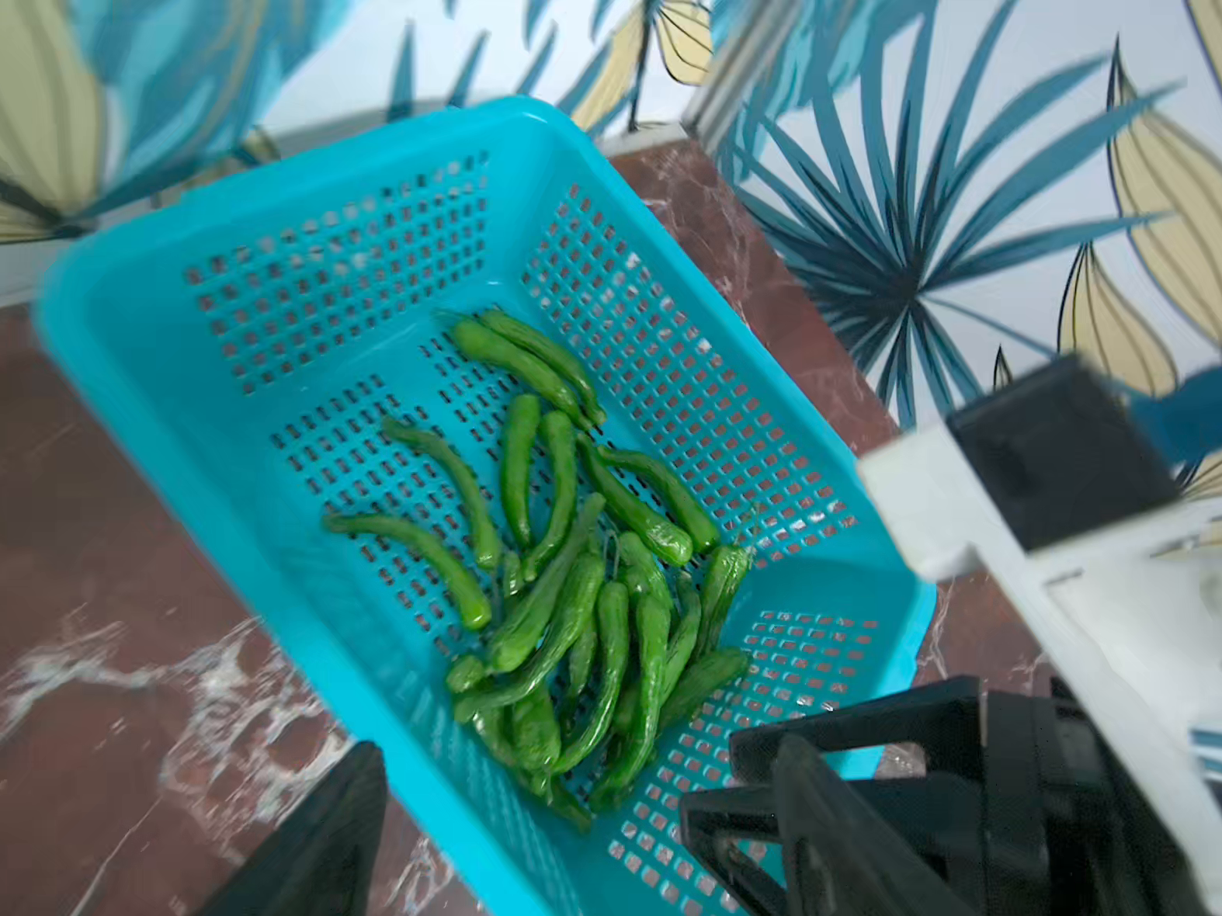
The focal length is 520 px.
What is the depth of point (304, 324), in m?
0.275
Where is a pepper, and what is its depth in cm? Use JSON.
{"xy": [472, 606], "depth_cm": 27.9}
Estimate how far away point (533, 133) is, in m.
0.301
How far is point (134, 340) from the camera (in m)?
0.206
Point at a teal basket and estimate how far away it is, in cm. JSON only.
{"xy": [244, 321], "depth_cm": 24.7}
